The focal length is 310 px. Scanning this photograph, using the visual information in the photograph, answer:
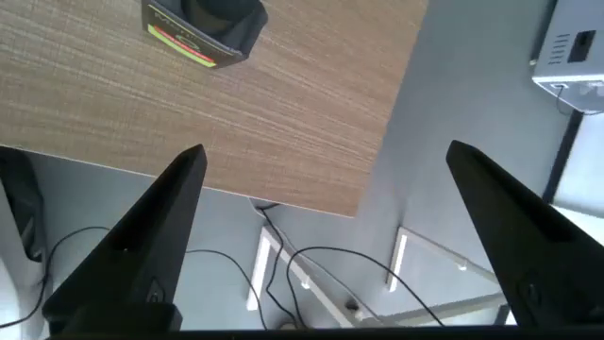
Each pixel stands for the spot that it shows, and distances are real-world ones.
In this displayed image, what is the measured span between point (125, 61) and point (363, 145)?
26.3cm

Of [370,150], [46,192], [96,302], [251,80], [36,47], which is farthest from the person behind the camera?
[46,192]

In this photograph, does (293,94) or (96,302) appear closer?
(96,302)

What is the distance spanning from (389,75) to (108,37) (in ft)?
0.944

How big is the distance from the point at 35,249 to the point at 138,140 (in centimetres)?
71.6

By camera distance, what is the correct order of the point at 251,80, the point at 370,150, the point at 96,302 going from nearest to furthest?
the point at 96,302 < the point at 251,80 < the point at 370,150

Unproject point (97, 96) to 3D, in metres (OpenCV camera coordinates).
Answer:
(-0.164, -0.056, 0.241)

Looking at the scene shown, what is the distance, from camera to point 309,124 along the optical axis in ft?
1.099

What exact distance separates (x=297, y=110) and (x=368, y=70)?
0.101 m

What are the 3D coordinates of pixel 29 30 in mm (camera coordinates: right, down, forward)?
(-196, -97, 215)

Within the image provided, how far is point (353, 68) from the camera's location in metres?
0.344

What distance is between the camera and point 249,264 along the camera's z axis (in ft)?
3.797

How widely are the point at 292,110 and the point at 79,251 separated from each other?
88.5 centimetres

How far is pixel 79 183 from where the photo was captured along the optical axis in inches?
32.54

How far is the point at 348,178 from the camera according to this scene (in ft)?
1.252

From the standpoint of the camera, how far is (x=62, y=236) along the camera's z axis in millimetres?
836

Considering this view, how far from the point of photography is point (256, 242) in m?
1.149

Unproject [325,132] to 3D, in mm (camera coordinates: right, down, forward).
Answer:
(24, -39, 348)

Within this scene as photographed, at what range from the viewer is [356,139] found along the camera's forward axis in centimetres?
37.1

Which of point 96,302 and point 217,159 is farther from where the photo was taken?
point 217,159

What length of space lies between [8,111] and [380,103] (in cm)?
34.7

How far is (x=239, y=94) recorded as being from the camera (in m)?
0.292

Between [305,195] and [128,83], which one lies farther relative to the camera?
[305,195]
